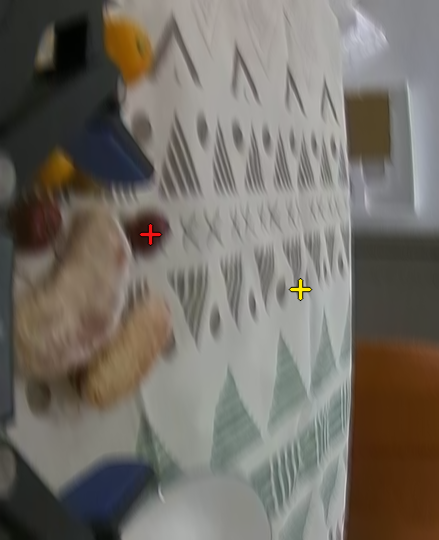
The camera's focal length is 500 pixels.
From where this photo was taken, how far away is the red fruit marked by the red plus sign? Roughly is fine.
25 cm.
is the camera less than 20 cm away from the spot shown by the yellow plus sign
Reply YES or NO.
NO.
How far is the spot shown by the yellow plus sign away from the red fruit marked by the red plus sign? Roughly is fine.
20 cm.
